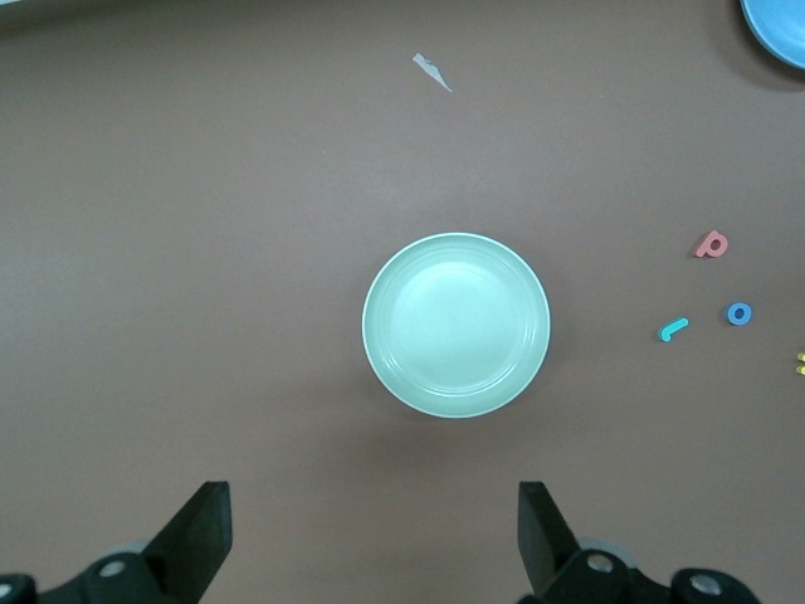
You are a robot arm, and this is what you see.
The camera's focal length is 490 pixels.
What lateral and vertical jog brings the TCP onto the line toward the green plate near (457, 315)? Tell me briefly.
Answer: About 65 mm right and 21 mm up.
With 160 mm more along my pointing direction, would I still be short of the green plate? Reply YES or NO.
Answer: YES
